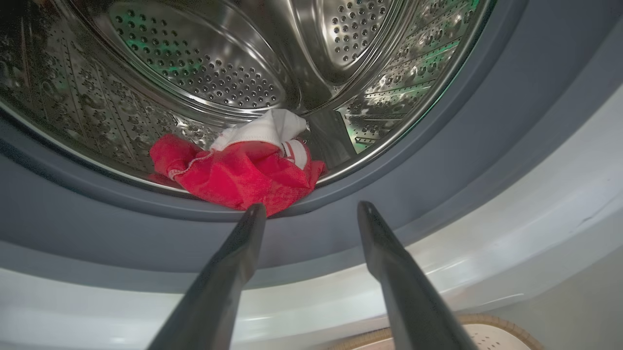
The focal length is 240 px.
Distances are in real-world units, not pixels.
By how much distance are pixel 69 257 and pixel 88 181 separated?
0.257ft

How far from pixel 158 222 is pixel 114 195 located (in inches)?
1.82

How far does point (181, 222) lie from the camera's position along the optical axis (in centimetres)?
22.5

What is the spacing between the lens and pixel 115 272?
171 mm

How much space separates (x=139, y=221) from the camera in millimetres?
211

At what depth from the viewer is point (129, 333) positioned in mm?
216

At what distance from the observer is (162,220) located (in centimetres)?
22.1

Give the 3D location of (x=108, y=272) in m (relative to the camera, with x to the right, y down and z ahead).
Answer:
(-0.154, 0.063, 0.170)

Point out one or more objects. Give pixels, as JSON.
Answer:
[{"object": "grey gasket", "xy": [438, 160]}, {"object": "steel drum", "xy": [219, 58]}]

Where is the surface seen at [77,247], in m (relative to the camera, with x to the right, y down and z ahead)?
(-0.173, 0.043, 0.164)

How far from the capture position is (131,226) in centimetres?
20.3

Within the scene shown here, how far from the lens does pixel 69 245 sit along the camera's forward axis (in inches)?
6.33

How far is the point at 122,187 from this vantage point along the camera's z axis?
21.6 centimetres
